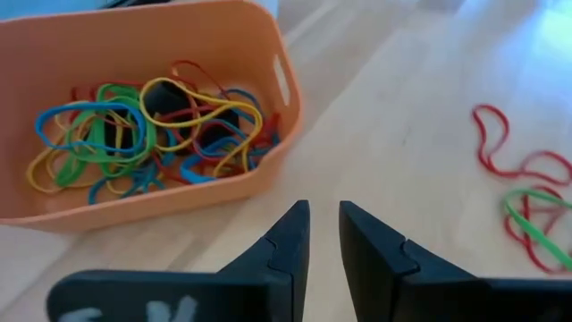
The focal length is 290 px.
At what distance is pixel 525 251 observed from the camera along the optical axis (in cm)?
21.1

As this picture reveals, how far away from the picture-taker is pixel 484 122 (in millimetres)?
272

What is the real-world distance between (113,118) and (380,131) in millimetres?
219

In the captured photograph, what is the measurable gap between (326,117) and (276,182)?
0.266 ft

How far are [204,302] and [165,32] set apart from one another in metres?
0.239

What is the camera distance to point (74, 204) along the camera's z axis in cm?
21.0

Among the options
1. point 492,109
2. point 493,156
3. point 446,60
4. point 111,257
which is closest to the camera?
point 111,257

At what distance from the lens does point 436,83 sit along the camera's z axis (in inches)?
11.62

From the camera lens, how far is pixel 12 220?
5.93 inches

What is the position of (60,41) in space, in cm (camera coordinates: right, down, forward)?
(-16.7, -9.0, 21.0)

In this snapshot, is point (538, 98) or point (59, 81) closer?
point (59, 81)

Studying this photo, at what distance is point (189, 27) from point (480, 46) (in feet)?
1.038

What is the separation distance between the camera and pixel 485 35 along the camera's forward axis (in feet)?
1.116

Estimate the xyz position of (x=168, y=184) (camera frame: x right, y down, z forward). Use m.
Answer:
(-0.090, 0.016, 0.217)

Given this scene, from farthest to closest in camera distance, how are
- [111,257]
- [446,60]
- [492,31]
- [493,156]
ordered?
1. [492,31]
2. [446,60]
3. [493,156]
4. [111,257]

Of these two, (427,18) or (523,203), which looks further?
(427,18)

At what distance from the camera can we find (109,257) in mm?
197

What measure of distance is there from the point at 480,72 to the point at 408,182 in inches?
6.73

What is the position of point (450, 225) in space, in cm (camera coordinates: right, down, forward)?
(12.4, 4.7, 21.9)

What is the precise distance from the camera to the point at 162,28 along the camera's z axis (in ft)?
0.727

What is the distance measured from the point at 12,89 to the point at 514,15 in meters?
0.526

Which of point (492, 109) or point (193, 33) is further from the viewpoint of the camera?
point (492, 109)

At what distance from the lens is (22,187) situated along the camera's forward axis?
200mm
